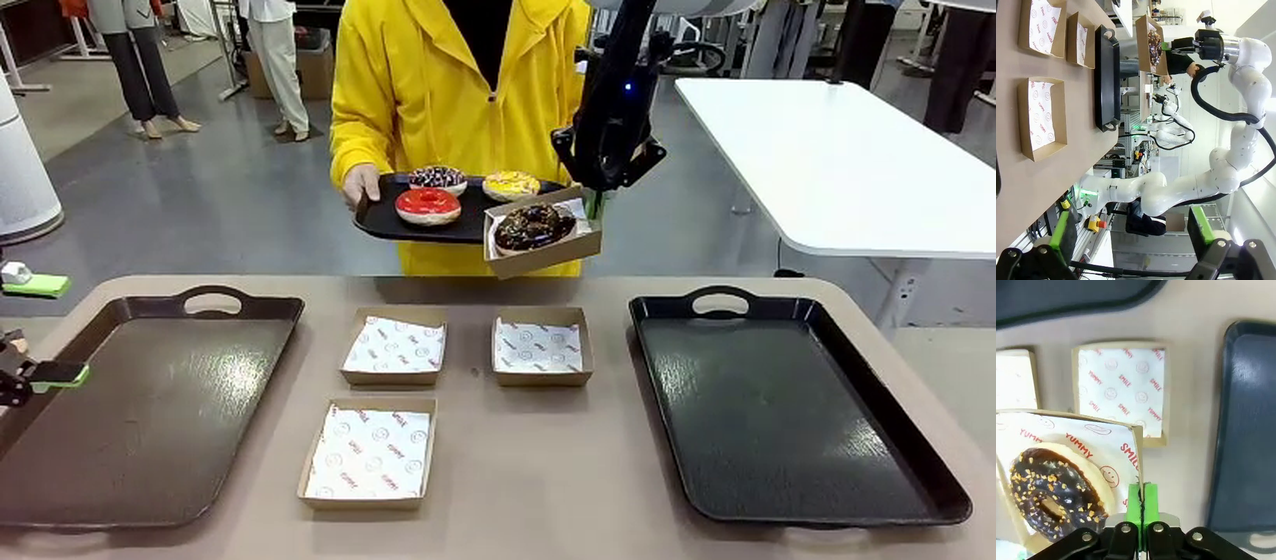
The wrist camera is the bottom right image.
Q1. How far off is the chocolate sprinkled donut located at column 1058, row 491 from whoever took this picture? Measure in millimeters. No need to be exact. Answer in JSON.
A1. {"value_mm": 157}

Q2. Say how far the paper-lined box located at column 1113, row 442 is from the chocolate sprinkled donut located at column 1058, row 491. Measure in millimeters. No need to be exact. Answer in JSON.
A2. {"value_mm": 53}

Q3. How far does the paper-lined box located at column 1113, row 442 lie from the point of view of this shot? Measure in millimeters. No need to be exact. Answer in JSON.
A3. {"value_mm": 145}

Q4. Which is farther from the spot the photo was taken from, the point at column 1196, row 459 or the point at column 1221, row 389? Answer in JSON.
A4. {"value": "point at column 1196, row 459"}

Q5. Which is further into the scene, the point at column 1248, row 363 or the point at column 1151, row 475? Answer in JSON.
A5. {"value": "point at column 1151, row 475"}

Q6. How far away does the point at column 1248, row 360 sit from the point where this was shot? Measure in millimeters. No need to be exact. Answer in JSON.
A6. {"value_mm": 320}

